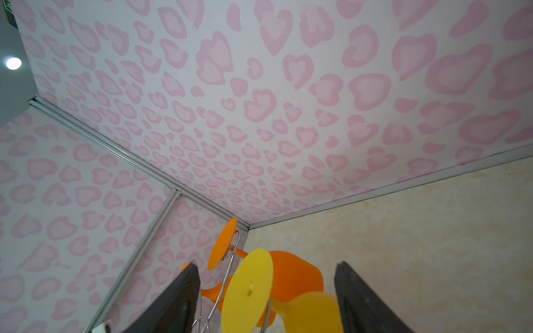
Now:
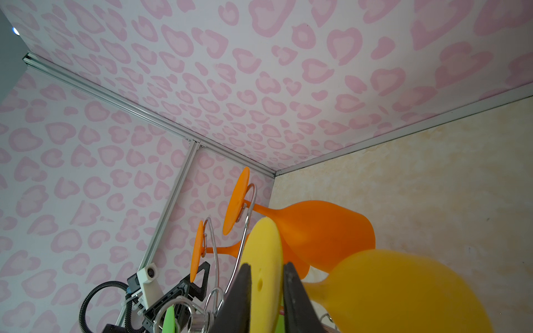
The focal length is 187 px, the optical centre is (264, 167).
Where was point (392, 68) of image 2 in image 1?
[339, 155]
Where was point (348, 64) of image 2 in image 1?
[310, 148]
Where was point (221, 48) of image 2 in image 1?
[218, 122]
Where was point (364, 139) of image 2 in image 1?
[325, 202]
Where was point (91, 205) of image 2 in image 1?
[49, 247]
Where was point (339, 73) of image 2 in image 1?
[304, 152]
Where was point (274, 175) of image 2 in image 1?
[248, 228]
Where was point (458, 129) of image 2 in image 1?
[385, 202]
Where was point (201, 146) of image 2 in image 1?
[181, 194]
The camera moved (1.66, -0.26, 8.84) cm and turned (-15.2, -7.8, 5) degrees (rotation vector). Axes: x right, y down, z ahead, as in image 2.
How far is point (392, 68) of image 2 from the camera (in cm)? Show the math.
Match in image 1: (339, 155)
Lens distortion: small, but non-square pixels can throw off triangulation
Estimated depth ≈ 33.3 cm
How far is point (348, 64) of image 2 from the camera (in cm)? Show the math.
Match in image 1: (310, 148)
Lens distortion: small, but non-square pixels can throw off triangulation
Estimated depth ≈ 35.2 cm
